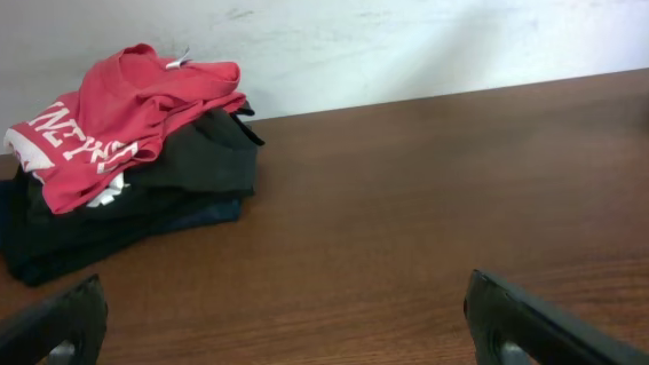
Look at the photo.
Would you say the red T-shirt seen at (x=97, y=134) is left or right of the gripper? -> Left.
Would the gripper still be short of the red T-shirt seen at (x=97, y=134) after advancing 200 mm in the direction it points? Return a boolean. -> True
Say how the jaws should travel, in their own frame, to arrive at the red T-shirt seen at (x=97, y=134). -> Left: 198 mm, then down: 73 mm, then forward: 285 mm.
